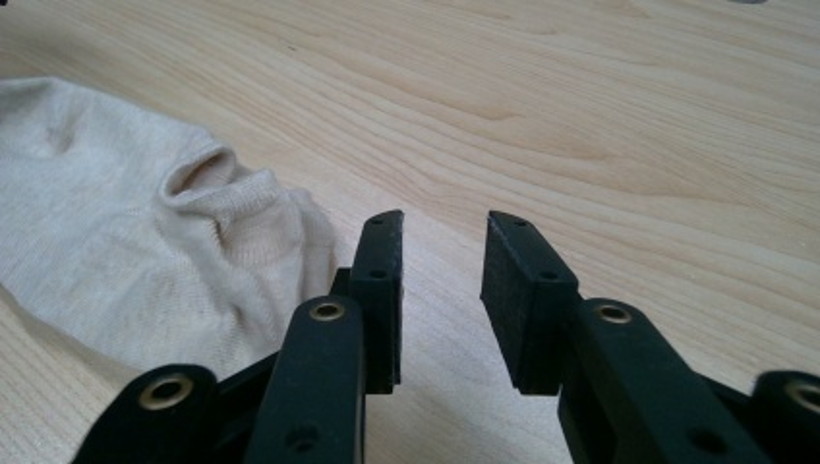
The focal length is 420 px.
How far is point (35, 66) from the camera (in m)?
0.226
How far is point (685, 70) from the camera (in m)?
0.248
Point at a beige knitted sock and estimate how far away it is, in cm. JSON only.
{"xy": [167, 256], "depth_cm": 13.6}
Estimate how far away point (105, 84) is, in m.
0.220
